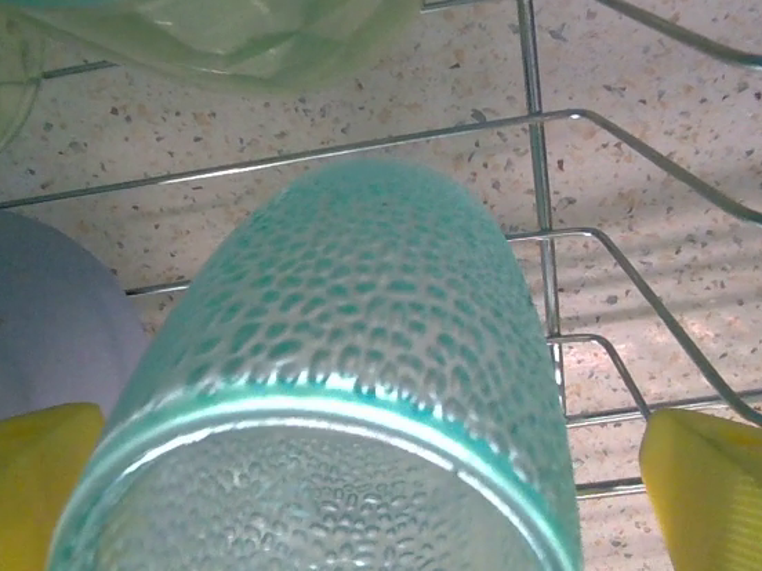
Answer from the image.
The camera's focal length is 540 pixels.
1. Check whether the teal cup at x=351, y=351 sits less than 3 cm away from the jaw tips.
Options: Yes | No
No
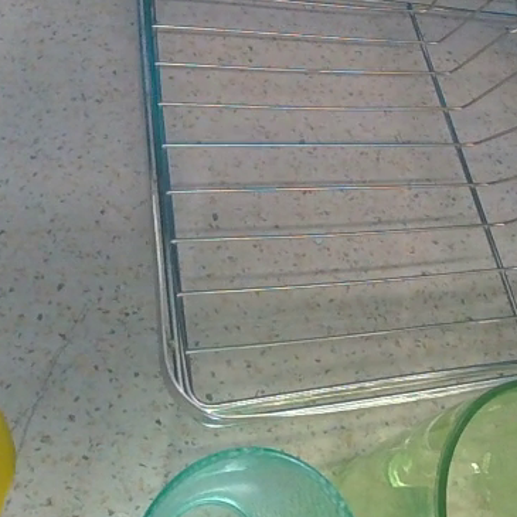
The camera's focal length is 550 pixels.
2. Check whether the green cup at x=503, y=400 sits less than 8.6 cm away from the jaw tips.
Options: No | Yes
No
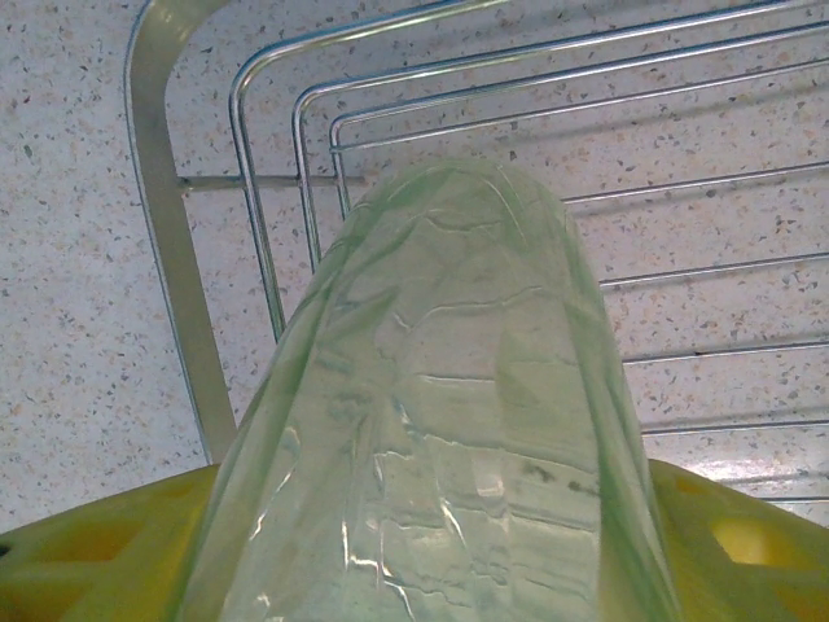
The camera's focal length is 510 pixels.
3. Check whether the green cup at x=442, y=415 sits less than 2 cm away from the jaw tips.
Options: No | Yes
No
